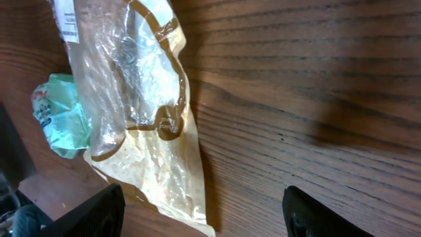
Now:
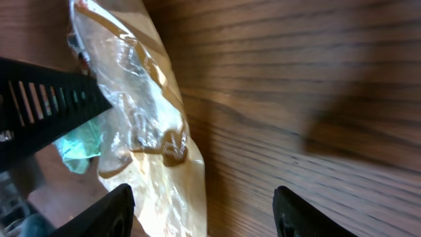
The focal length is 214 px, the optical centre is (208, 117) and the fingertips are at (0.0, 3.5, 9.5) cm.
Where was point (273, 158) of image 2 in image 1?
[261, 136]
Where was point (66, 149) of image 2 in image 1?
[54, 139]
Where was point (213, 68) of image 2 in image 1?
[201, 47]
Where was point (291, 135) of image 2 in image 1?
[278, 112]
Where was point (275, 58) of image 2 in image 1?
[262, 36]
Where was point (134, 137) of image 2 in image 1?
[127, 116]
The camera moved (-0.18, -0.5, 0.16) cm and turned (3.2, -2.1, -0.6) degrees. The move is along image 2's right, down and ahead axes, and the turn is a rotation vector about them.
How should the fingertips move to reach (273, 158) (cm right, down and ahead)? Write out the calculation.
Same point in image 1: (261, 136)
Lens distortion: small
Corrected for the turn = (261, 136) rotated by (-3.2, 2.1, 0.6) degrees = (270, 149)
Disparity in y = 149 - 158 = -9 px, too small to triangulate
Depth by eye ≈ 12.0 cm
Right of the camera = (x - centre x) · depth / focal length = (273 - 208) · 12.0 / 214 = 3.6 cm
Down from the camera = (y - centre y) · depth / focal length = (158 - 117) · 12.0 / 214 = 2.3 cm
From the fingertips = (right, down, depth) - fingertips = (3.6, 2.3, 12.0) - (0.0, 3.5, 9.5) = (3.6, -1.2, 2.5) cm
Between the fingers? no
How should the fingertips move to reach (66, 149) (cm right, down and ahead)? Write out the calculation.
Same point in image 1: (54, 139)
Lens distortion: small
Corrected for the turn = (54, 139) rotated by (-3.2, 2.1, 0.6) degrees = (64, 149)
Disparity in x = 64 - 66 = -2 px, too small to triangulate
Depth by eye ≈ 19.8 cm
Right of the camera ≈ -13.3 cm
Down from the camera ≈ 3.0 cm
From the fingertips = (right, down, depth) - fingertips = (-13.3, 3.0, 19.8) - (0.0, 3.5, 9.5) = (-13.3, -0.5, 10.3) cm
Between the fingers? no
